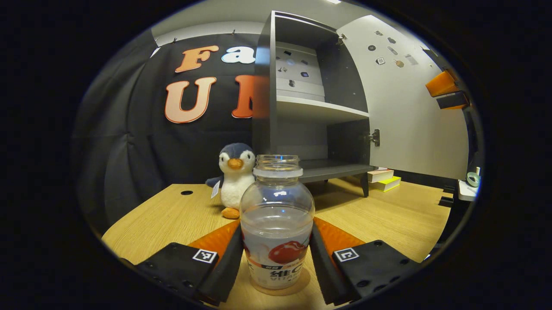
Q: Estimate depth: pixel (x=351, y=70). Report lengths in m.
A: 0.397 m
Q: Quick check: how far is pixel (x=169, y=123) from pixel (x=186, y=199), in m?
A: 0.487 m
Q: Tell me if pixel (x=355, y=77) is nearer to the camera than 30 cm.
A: no
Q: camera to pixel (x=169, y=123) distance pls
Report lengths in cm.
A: 58.0 cm
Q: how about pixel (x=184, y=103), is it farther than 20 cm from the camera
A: yes
